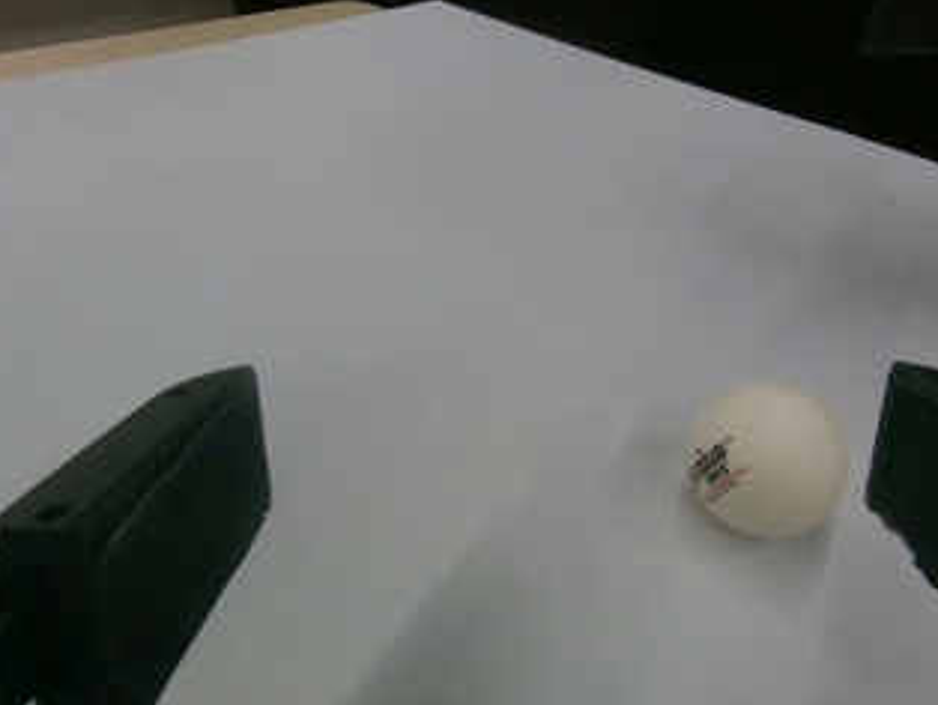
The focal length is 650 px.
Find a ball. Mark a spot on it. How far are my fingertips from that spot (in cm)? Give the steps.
Where the fingertips would meet: pixel (557, 393), depth ≈ 11.4 cm
Ball: pixel (769, 458), depth ≈ 15.4 cm
Forward = object depth − fingertip depth = 15.4 − 11.4 = 4.0 cm
Right of the fingertips ≈ 5.4 cm
Down from the fingertips ≈ 1.8 cm
Distance = √(forward² + right² + down²) = √(4.0² + 5.4² + 1.8²) = 7.0 cm
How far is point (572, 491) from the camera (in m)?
0.18
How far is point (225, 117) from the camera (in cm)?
32.4
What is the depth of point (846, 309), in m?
0.27
